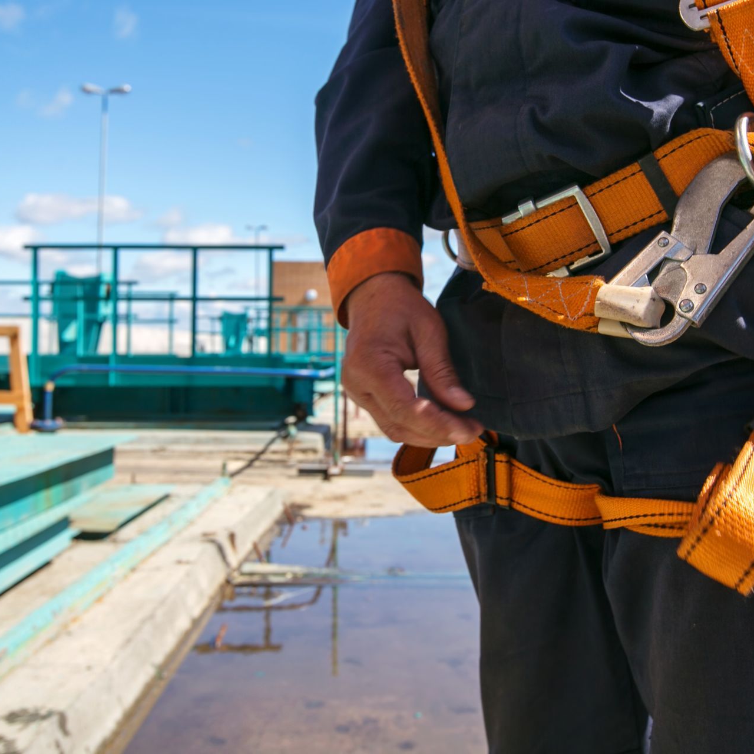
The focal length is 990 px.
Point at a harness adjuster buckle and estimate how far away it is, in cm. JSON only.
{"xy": [588, 216], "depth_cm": 78.9}
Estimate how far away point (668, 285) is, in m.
0.729
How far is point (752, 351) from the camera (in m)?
0.731
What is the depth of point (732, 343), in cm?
72.8
